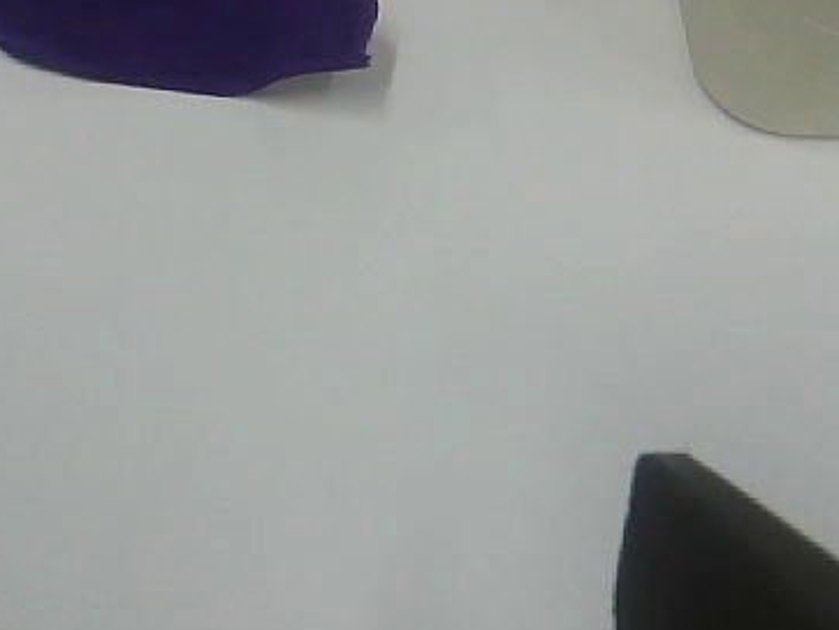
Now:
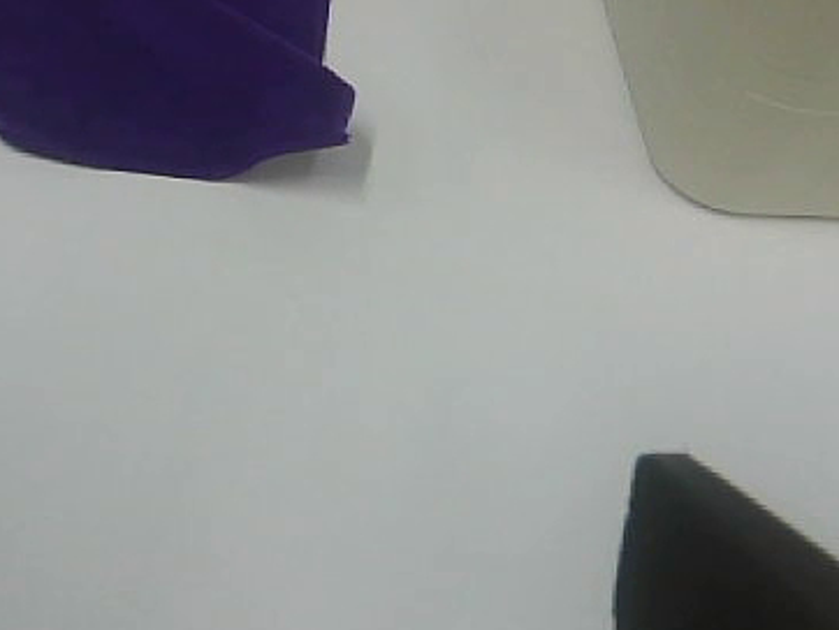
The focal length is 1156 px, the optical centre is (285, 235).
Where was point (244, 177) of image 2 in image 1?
[258, 94]
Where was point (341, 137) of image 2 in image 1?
[362, 59]
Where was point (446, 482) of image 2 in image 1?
[459, 437]
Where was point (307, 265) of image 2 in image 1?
[322, 196]
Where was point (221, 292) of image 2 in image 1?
[232, 227]
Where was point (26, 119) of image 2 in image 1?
[26, 28]
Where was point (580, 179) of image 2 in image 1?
[616, 97]
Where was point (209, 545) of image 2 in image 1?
[217, 502]
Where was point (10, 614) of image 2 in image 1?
[18, 572]
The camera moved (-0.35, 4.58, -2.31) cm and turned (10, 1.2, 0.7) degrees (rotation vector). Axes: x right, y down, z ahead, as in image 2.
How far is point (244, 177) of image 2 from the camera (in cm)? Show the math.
Same point in image 1: (258, 94)
Lens distortion: small
Corrected for the turn = (258, 94) rotated by (-10, -1.2, -0.7) degrees = (233, 297)
Disparity in y = 297 - 177 = 120 px
Pixels from centre = 297 - 235 = 62 px
Depth = (focal length × move down - pixels from centre × move ahead) / disparity = (1156 × 4.58 - 62 × (-2.31)) / 120 = (5294.48 - (-143.22)) / 120 = 5437.7 / 120 = 45.3 cm
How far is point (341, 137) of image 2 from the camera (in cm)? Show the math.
Same point in image 1: (362, 59)
Lens distortion: small
Corrected for the turn = (362, 59) rotated by (-10, -1.2, -0.7) degrees = (336, 261)
Disparity in y = 261 - 137 = 124 px
Pixels from centre = 261 - 235 = 26 px
Depth = (focal length × move down - pixels from centre × move ahead) / disparity = (1156 × 4.58 - 26 × (-2.31)) / 124 = (5294.48 - (-60.06)) / 124 = 5354.54 / 124 = 43.2 cm
